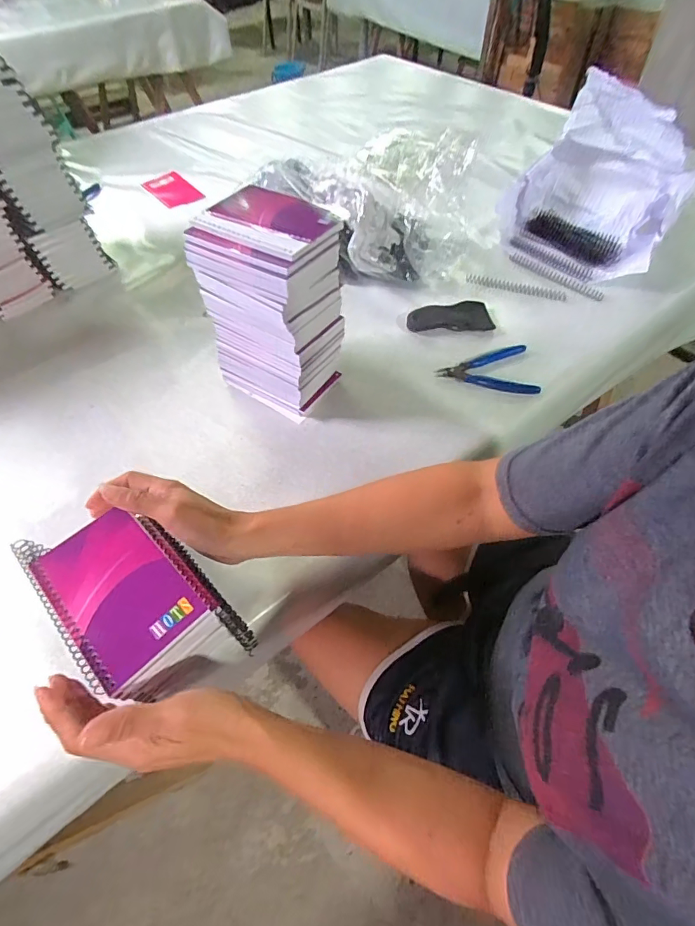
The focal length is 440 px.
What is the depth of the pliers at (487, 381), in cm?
57.8
